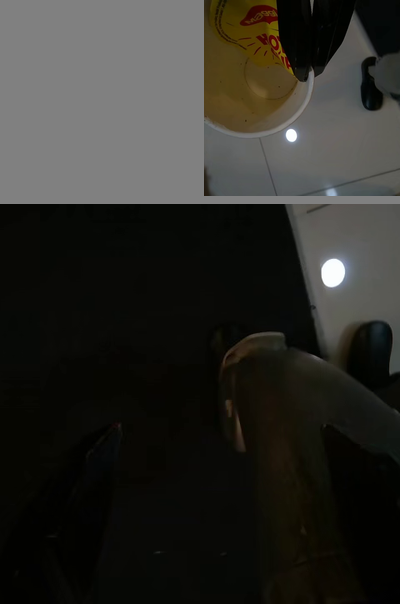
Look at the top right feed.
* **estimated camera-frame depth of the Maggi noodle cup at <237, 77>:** 0.154 metres
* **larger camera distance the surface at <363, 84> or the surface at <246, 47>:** the surface at <363, 84>
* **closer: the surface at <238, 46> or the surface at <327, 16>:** the surface at <327, 16>
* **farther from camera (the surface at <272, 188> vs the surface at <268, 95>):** the surface at <272, 188>
